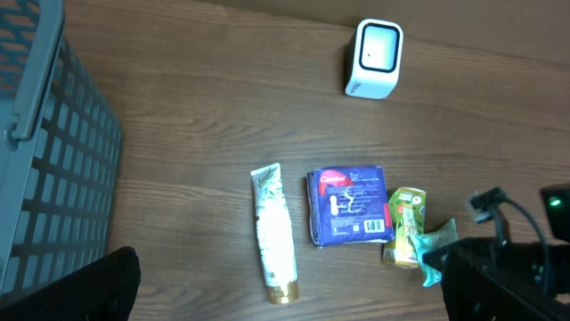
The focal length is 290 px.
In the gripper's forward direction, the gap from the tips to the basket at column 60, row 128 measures 19.4 cm.
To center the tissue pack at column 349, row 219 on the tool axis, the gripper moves 9.9 cm to the right and 21.1 cm down.
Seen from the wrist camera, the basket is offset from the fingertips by 22.2 cm to the left.
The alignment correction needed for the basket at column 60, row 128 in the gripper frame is 22.2 cm to the left and 2.3 cm down.
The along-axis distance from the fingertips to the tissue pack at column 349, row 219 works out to 29.9 cm.
